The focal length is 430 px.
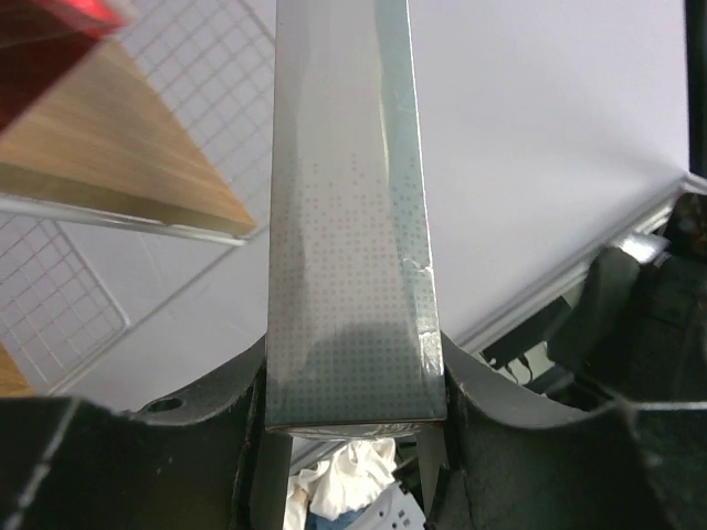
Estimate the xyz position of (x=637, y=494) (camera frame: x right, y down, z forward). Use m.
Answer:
(0.020, 0.016, 0.031)

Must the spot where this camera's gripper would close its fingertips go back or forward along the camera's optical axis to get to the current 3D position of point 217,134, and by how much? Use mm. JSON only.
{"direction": "forward", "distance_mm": 110}

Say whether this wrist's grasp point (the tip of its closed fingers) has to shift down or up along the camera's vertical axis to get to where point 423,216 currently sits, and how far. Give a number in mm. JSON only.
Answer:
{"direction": "up", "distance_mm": 31}

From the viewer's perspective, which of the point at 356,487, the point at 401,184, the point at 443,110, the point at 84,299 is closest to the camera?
the point at 401,184

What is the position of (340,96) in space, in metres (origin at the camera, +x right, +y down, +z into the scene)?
(-0.005, -0.048, 0.122)

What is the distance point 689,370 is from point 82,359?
12.36 inches

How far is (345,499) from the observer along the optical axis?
823 millimetres

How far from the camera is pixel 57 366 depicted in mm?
244

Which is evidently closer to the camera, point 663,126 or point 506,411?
point 506,411

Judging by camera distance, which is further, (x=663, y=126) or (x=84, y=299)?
(x=663, y=126)

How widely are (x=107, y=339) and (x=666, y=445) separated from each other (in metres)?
0.270

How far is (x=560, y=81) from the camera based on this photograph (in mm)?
563

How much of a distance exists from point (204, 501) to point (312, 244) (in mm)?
62

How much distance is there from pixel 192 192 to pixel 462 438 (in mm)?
140

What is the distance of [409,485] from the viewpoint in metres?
0.500

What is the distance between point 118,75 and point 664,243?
0.293 m

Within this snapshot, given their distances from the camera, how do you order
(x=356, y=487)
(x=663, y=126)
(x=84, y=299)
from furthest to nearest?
(x=356, y=487) > (x=663, y=126) > (x=84, y=299)

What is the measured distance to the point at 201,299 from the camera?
479mm

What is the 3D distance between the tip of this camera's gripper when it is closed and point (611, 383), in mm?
143

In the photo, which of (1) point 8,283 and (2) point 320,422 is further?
(1) point 8,283

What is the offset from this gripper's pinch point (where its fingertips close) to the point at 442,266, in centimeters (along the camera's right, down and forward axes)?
(12.9, -1.8, 51.9)

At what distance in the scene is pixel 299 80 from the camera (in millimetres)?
124

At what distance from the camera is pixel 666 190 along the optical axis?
737 mm

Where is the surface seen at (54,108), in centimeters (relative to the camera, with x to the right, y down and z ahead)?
(-7.8, -4.0, 10.9)

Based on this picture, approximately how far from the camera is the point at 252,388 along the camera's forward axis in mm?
82

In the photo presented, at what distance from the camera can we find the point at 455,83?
0.513 metres

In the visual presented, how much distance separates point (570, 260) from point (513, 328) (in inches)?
6.90
